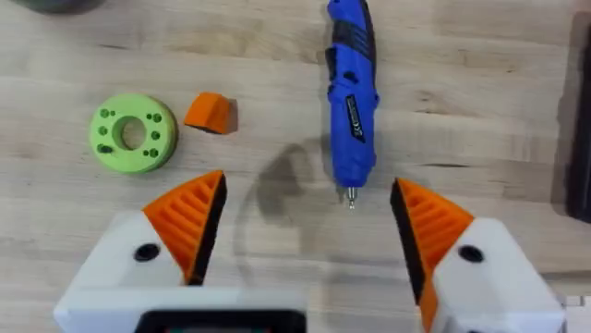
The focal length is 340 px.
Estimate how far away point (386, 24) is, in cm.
39.0
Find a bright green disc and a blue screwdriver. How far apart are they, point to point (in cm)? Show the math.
Bright green disc: at (127, 106), depth ≈ 36.8 cm
Blue screwdriver: at (354, 98), depth ≈ 34.7 cm
Gap across the image ≈ 24.3 cm
Depth gap = 36.8 - 34.7 = 2.1 cm
Straight-line distance = √(gap across the image² + depth gap²) = √(24.3² + 2.1²) = 24.4 cm
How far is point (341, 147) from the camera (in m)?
0.348
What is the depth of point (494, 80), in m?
0.390
